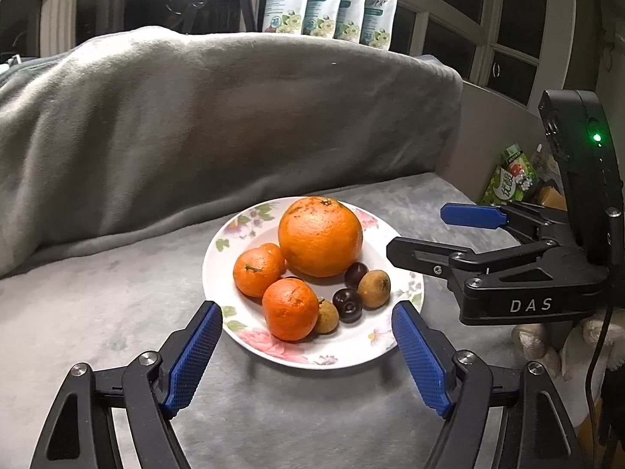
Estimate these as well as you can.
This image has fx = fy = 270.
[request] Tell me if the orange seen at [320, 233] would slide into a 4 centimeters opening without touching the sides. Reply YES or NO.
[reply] NO.
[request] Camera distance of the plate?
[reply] Roughly 16.9 centimeters.
